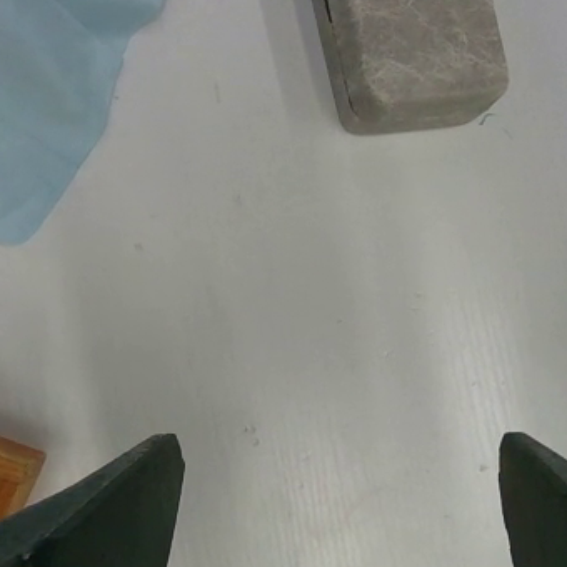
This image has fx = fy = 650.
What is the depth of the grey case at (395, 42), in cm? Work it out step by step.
Actual size ~ 7.1 cm
Opposite edges: (324, 57), (496, 23)
Size in the image = sqrt((496 - 324)**2 + (57 - 23)**2) = 175 px
Distance from the camera = focal length * actual size / size in the image = 650 * 7.1 / 175 = 26.4 cm
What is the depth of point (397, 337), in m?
0.277
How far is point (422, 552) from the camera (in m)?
0.275
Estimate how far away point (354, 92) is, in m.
0.253
